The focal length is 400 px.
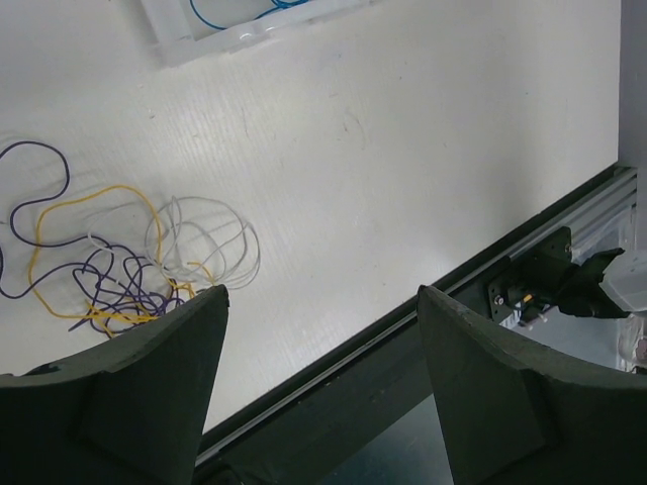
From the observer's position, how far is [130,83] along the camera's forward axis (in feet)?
1.001

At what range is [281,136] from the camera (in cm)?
37.5

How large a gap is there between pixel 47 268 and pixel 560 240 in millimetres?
680

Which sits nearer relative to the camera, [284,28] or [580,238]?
[284,28]

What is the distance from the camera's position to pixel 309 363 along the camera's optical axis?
0.462 meters

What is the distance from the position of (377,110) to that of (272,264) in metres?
0.196

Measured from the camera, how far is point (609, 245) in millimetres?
725

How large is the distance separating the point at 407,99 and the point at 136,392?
0.423m

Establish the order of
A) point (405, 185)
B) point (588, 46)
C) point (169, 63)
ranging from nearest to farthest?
point (169, 63)
point (405, 185)
point (588, 46)

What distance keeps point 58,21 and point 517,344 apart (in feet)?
1.138

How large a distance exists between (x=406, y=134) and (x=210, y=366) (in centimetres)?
38.0

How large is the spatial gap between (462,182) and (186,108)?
34.3cm

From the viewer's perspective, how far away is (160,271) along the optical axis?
35.2cm

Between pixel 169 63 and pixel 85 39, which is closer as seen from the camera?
pixel 85 39

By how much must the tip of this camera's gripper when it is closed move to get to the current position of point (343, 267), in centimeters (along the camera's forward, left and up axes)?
(30.0, -2.1, -0.4)

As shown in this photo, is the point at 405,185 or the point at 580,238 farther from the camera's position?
the point at 580,238

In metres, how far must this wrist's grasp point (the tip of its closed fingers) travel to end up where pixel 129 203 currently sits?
0.245

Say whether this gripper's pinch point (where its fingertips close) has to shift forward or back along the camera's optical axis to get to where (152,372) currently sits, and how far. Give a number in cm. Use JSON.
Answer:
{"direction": "back", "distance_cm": 6.3}

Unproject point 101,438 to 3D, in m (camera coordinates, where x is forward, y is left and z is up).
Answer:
(0.067, 0.039, -0.032)

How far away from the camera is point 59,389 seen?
0.187 feet

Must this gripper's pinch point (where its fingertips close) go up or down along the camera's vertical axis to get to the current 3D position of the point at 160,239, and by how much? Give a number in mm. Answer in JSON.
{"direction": "up", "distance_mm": 25}

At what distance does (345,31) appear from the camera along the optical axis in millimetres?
379

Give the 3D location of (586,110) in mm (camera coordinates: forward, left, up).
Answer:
(597, -397, 210)

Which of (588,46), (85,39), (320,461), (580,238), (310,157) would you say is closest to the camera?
(85,39)

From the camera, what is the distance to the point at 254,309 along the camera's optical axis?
0.408 m

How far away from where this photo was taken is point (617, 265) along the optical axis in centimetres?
47.5

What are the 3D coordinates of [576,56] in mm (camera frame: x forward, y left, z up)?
(553, -353, 272)
